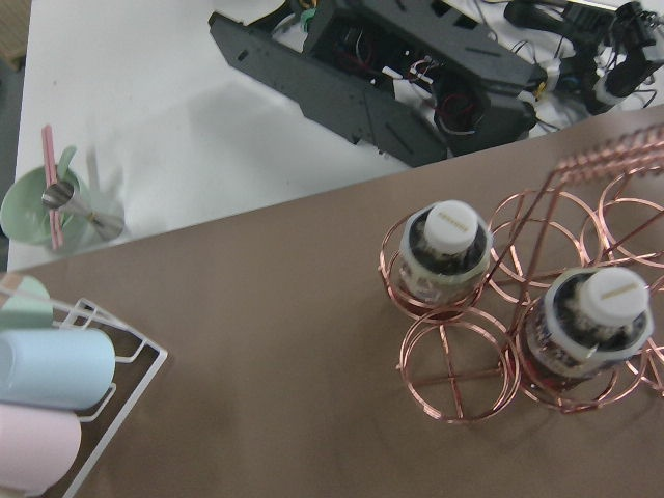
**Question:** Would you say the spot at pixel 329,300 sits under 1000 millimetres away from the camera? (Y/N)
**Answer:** Y

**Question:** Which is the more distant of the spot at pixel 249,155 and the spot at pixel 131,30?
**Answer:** the spot at pixel 131,30

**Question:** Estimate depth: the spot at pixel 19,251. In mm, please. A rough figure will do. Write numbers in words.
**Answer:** six hundred sixty-nine millimetres

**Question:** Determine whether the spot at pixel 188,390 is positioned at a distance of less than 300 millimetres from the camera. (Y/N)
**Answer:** N

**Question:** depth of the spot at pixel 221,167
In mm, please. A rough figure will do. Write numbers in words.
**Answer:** six hundred sixty-six millimetres

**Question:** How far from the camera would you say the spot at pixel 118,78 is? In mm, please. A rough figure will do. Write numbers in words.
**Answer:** seven hundred ninety-two millimetres

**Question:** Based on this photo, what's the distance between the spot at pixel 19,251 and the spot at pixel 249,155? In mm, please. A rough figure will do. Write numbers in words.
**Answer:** three hundred forty-eight millimetres

